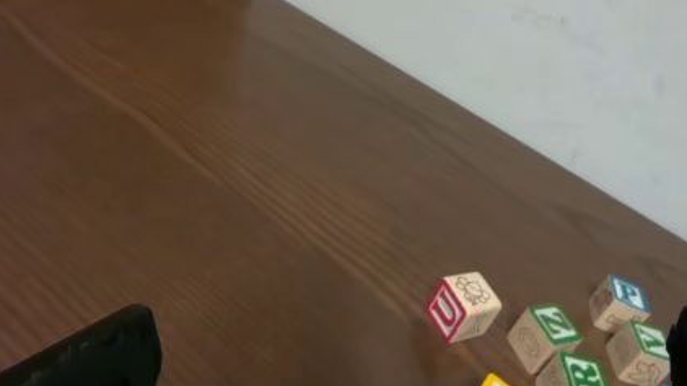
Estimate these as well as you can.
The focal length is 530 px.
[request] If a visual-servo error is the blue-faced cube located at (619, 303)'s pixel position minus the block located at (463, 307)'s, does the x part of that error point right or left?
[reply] Right.
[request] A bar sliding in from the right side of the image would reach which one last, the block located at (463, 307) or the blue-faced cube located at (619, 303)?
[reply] The block.
